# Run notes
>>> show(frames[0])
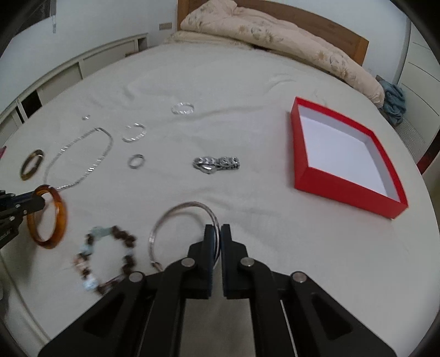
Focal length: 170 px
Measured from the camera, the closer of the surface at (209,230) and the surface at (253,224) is the surface at (209,230).
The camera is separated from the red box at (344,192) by 153 millimeters.
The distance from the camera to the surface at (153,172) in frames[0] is 175 millimeters.
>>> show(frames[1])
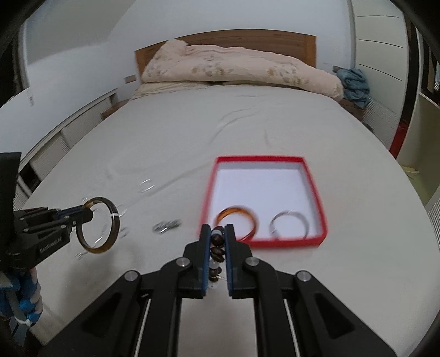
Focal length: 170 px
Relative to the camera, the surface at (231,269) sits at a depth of 78 millimeters.
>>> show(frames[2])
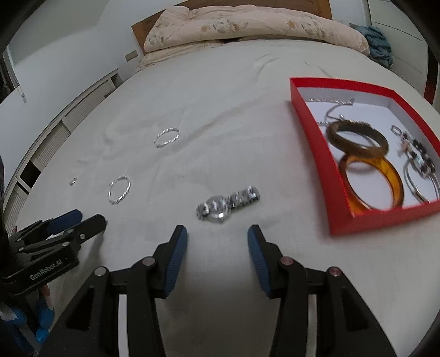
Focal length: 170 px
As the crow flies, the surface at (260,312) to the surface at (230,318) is 21 millimeters.
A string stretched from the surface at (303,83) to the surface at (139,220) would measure 263 millimeters.
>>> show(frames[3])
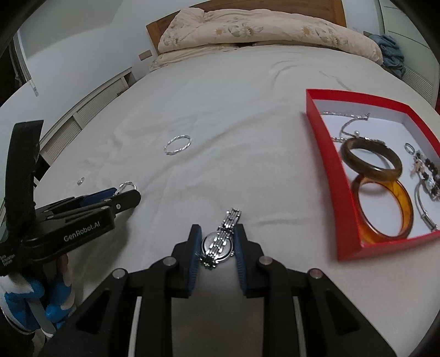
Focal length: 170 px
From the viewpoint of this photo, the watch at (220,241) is 117 millimeters away.
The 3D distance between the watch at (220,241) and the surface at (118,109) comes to 654 millimeters.
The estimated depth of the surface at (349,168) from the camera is 127 millimeters.
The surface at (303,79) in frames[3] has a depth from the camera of 293 millimeters.
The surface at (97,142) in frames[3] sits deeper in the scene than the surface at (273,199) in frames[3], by 222 millimeters.
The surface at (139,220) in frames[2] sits 149 millimeters from the camera.
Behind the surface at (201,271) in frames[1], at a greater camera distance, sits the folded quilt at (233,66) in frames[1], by 908 millimeters.
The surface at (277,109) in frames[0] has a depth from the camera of 286 millimeters.
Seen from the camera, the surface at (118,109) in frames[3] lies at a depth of 524 millimeters.
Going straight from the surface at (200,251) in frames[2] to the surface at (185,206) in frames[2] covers 43 millimeters.
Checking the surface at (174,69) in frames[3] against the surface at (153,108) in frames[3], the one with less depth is the surface at (153,108) in frames[3].
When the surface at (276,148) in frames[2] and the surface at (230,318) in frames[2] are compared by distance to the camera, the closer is the surface at (230,318) in frames[2].
